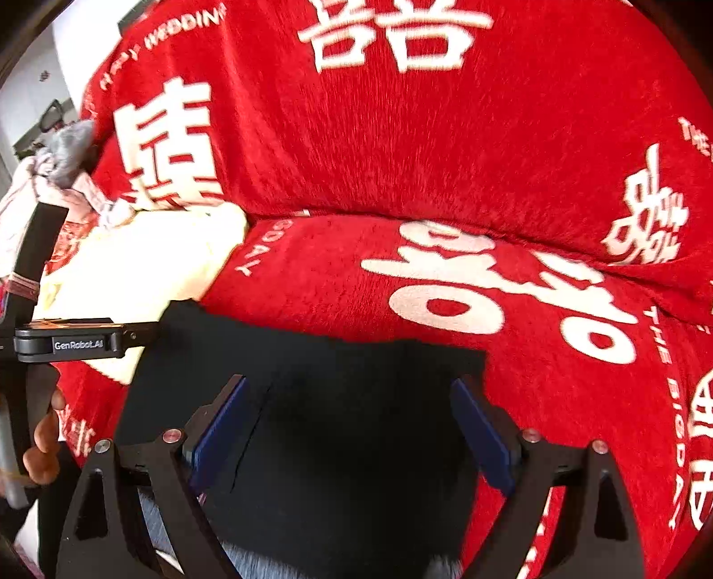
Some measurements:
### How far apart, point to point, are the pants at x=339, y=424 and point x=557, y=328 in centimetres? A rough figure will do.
Somewhere around 25cm.

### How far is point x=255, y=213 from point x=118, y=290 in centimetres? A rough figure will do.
They're about 29cm apart.

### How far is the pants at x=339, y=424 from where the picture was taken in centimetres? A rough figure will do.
14cm.

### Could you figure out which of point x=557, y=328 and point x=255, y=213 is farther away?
Point x=255, y=213 is farther.

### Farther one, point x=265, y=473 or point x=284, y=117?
Point x=284, y=117 lies farther out.

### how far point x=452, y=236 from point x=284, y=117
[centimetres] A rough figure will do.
Best guess: 29cm.

